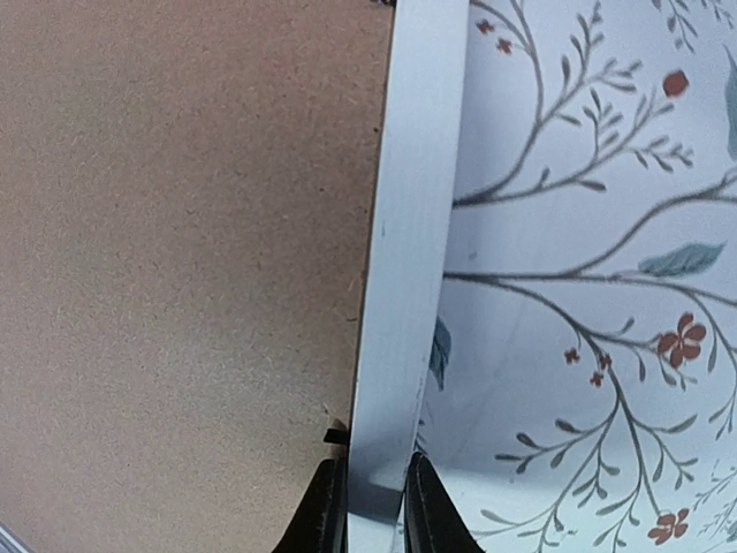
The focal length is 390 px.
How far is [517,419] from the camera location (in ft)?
0.310

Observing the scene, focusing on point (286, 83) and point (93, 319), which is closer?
point (286, 83)

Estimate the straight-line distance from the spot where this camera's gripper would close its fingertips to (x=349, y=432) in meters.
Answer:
0.014

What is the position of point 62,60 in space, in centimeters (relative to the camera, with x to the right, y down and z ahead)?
(-11.5, -8.0, 9.9)

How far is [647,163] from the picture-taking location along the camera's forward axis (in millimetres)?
78

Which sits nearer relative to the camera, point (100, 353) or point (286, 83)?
point (286, 83)

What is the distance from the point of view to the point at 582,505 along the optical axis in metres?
0.096

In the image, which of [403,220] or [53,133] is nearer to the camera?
[403,220]

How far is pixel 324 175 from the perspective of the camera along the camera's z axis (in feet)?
0.292

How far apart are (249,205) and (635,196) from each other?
0.096m

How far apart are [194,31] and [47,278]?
103 mm

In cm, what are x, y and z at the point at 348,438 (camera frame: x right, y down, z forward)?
(-0.6, 4.2, 9.5)

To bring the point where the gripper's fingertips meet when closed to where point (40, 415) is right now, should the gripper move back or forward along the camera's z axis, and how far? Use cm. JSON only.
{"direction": "forward", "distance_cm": 3.4}

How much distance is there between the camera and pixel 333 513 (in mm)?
68

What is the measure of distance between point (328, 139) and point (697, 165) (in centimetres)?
9.5

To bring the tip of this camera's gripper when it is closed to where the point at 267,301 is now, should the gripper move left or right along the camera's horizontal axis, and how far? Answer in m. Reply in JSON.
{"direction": "left", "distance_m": 0.027}

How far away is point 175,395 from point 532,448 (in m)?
0.106

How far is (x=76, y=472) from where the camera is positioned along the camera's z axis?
125 mm

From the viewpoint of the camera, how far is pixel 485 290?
9.1cm

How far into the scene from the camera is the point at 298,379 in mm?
98

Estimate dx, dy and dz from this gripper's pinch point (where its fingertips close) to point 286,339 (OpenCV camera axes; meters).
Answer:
(-0.023, -0.036, 0.004)

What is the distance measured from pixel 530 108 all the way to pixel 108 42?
13.1 cm

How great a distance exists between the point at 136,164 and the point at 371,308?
8.0 centimetres

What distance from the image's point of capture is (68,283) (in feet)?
0.363

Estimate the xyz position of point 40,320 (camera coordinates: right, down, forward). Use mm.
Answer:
(-132, 18, 118)
